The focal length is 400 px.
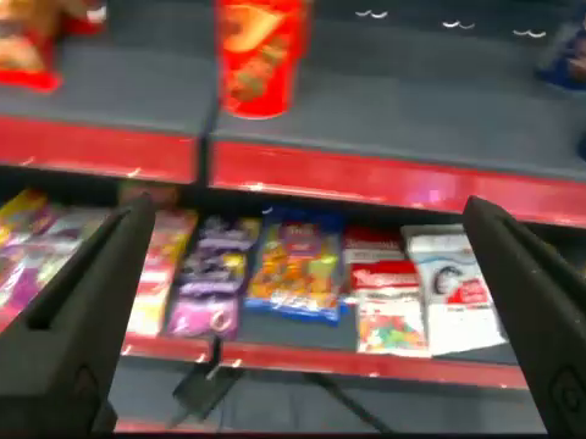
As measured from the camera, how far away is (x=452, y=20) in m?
0.554

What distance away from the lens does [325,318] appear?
0.676 meters

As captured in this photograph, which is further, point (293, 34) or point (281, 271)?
point (281, 271)

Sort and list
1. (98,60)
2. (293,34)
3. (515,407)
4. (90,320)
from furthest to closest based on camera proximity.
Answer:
1. (515,407)
2. (98,60)
3. (293,34)
4. (90,320)

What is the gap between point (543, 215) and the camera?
37.7 centimetres

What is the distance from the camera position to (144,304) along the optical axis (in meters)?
0.660

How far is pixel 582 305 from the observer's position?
0.287 feet

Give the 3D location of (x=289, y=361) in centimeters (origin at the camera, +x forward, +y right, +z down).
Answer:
(66.7, -0.5, 23.9)

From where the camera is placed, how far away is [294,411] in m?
0.969

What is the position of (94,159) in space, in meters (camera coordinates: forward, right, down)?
(0.352, -0.176, -0.053)

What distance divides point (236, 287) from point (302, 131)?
40.3cm

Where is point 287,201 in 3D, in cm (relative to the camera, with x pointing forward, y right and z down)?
(81.6, -1.1, -3.5)

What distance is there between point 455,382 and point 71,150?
0.690 m

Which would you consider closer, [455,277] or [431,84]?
[431,84]

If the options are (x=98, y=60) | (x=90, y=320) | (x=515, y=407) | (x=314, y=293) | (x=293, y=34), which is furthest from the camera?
(x=515, y=407)

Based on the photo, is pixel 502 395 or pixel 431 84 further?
pixel 502 395

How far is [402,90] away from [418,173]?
13.2 centimetres

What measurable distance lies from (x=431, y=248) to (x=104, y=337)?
2.428ft

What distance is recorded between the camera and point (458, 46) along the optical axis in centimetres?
54.0

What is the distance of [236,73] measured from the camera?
34.4 centimetres

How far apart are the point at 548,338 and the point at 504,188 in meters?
0.313

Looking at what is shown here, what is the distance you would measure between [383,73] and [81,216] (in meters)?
0.624

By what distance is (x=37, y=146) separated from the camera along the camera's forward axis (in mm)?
351
